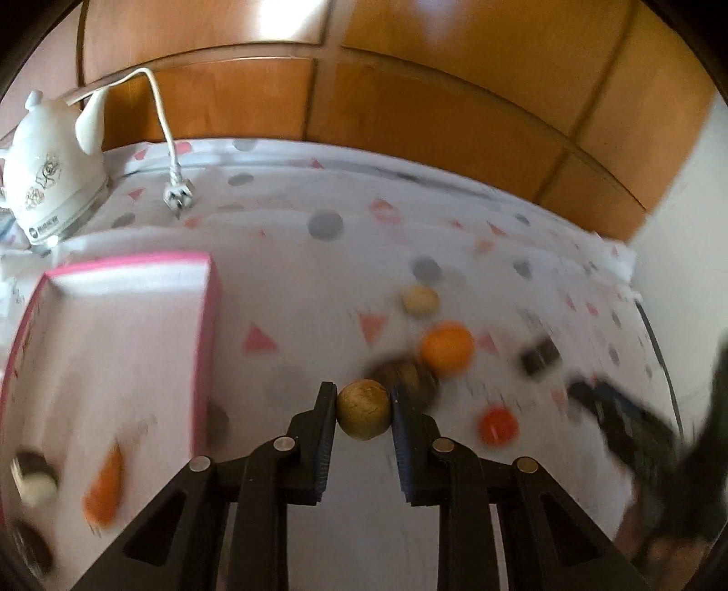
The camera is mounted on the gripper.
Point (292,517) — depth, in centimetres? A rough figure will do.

12 centimetres.

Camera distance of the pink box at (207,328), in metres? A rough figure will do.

That's 0.15 metres.

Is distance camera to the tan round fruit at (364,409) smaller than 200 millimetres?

Yes.

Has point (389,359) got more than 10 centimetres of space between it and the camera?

Yes.

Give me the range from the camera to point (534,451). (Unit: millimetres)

I'd estimate 171 millimetres.

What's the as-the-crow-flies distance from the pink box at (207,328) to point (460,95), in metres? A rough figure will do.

Straight line: 0.38 metres.

